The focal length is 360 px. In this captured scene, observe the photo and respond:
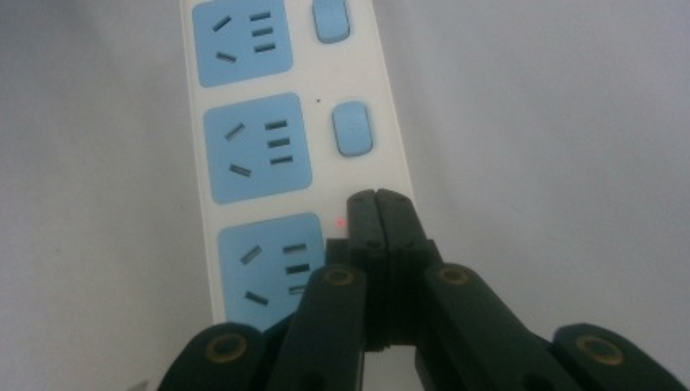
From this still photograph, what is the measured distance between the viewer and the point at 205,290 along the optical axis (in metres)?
0.142

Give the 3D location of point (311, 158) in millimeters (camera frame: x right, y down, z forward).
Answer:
(-11, -12, 117)

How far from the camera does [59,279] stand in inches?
5.80

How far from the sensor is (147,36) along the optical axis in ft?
0.531

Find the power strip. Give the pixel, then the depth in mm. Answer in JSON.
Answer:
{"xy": [246, 147], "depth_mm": 119}

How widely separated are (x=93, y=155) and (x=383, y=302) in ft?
0.482

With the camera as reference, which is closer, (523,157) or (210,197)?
(210,197)

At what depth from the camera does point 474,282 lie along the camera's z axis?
0.229ft

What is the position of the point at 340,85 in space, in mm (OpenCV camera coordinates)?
(-1, -37, 120)

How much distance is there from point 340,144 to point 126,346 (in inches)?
4.68

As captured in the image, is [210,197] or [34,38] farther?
[34,38]

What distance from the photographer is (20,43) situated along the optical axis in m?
0.166

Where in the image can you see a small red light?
(340, 224)

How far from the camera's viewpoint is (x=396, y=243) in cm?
7.8

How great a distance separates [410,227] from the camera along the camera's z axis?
0.082 m

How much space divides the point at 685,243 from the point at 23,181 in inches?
10.71

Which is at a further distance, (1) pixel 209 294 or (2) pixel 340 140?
(1) pixel 209 294

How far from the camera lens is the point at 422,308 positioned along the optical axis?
2.94 inches

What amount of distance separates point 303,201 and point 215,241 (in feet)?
0.104
